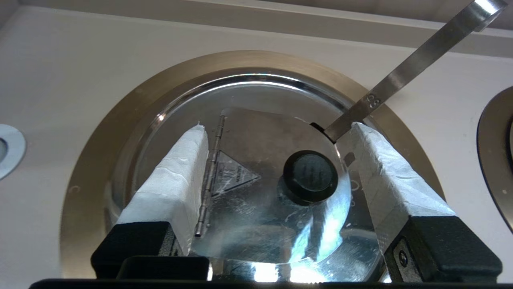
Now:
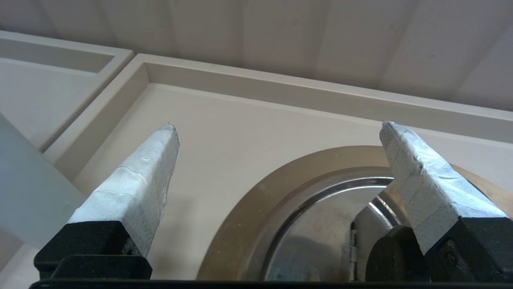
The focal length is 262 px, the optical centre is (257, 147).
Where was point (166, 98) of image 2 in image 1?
[50, 27]
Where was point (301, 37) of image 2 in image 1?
out of view
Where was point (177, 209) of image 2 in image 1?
[64, 121]
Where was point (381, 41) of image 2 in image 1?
out of view
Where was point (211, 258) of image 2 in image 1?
[93, 150]
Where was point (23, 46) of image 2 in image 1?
out of view
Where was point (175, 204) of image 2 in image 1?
[62, 117]
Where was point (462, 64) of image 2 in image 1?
out of view
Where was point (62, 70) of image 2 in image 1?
out of view
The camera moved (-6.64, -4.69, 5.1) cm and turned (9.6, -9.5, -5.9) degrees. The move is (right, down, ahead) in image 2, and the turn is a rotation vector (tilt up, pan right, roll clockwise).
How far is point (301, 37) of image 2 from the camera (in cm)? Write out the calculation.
In image 1: out of view, so can't triangulate
Estimated depth ≈ 27.2 cm
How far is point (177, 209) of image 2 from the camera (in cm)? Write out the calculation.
In image 1: (64, 121)
Lens distortion: small
Corrected for the turn = (64, 121) rotated by (-9.6, 9.5, 5.9) degrees = (126, 150)
Shift in y = 150 - 209 = -59 px
Pixels from centre = 150 - 147 = 3 px
Depth = (focal length · move down - pixels from centre · move ahead) / shift = (262 · (-4.69) - 3 · 5.1) / (-59) = (-1228.78 - 15.3) / (-59) = -1244.08 / (-59) = 21.1 cm
